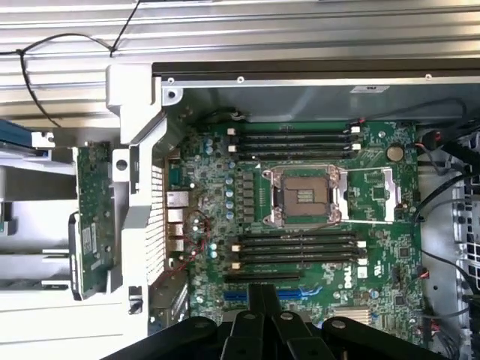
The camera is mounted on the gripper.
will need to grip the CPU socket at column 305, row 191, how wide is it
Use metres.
That'd be about 0.086 m.
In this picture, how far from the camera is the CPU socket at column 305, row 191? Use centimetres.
I'd say 36.0 cm.
